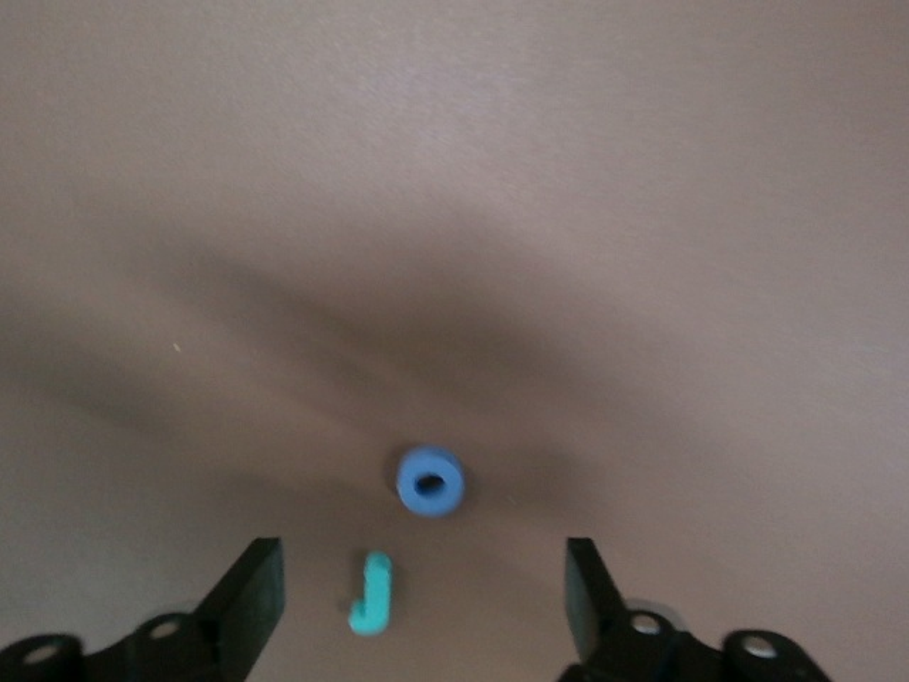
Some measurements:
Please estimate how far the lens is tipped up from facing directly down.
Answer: approximately 16°
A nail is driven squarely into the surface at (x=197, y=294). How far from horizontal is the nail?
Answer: approximately 90°
